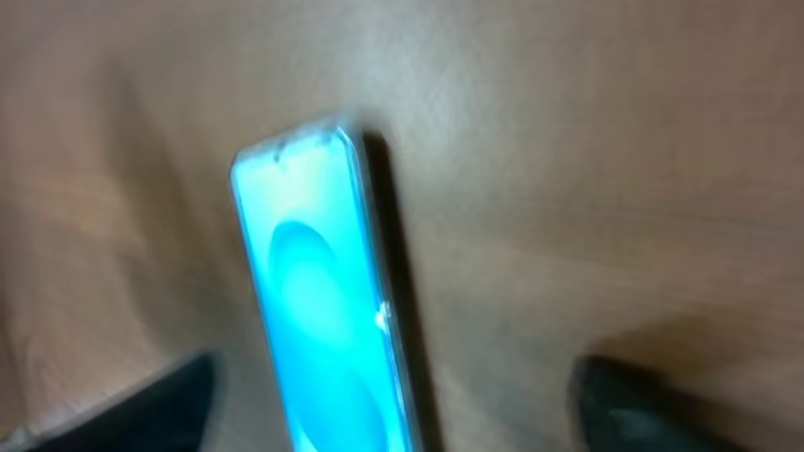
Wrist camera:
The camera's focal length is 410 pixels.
**Question:** what in-plane offset gets the end effector aligned with the phone in the wrist cam view
A rough figure will do. Reply in plain English.
**Answer:** The in-plane displacement between the gripper axis and the phone amounts to 3 centimeters to the left and 3 centimeters up.

**Question:** Report the distance the phone lies ahead of the fingertips along the gripper's heading. A rough figure will do. Reply in plain English.
**Answer:** For the fingertips to be even with the phone, the arm must advance 5 centimeters.

